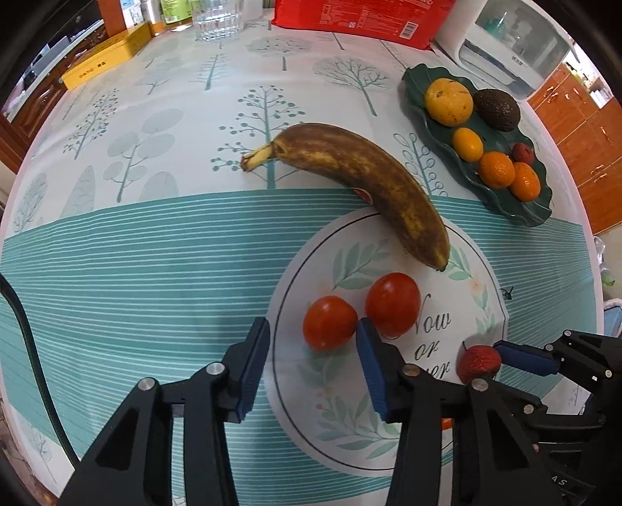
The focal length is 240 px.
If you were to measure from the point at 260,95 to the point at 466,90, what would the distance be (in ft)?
0.682

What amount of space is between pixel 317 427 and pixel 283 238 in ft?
0.406

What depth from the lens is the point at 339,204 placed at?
16.2cm

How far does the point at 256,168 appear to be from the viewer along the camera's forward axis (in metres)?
0.162

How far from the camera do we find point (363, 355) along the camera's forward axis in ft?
0.339

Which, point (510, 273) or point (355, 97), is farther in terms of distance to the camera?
point (355, 97)

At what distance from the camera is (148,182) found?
14.9 cm

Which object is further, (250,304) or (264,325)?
(250,304)

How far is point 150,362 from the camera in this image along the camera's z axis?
4.73 inches

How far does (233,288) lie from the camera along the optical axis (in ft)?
0.459

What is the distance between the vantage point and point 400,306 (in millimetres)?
124

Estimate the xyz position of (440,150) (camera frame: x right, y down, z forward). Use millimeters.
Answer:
(130, -112, 192)

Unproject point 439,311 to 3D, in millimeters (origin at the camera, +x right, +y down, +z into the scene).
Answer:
(93, 34, 152)

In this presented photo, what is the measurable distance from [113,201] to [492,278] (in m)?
0.329

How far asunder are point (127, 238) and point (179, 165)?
0.225 ft

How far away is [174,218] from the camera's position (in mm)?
145

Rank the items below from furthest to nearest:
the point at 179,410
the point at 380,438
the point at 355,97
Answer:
the point at 355,97, the point at 380,438, the point at 179,410
